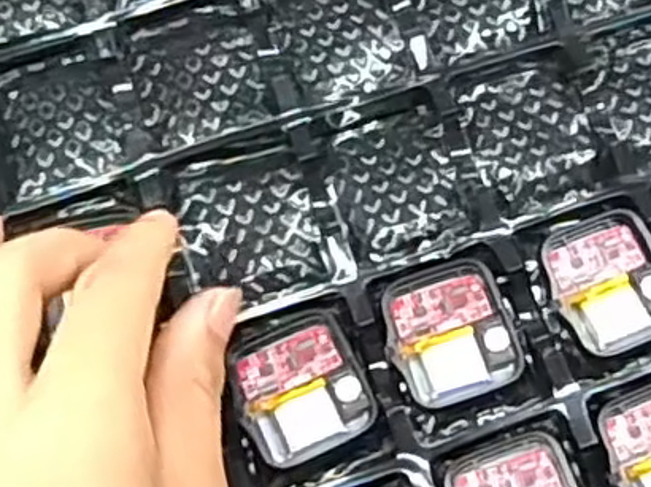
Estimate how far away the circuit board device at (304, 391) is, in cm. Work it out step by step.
Opposite edges: (267, 335), (323, 454)
Physical span ≈ 3.9 cm
Span in pixels = √((323 - 267)² + (454 - 335)²) = 132 px
Focal length ≈ 940 px
Distance from the camera = focal length × physical span / span in pixels = 940 × 3.9 / 132 = 27.8 cm
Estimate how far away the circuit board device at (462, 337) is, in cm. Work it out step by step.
Opposite edges: (426, 277), (467, 400)
Physical span ≈ 4.0 cm
Span in pixels = √((467 - 426)² + (400 - 277)²) = 130 px
Distance from the camera = focal length × physical span / span in pixels = 940 × 4.0 / 130 = 28.9 cm
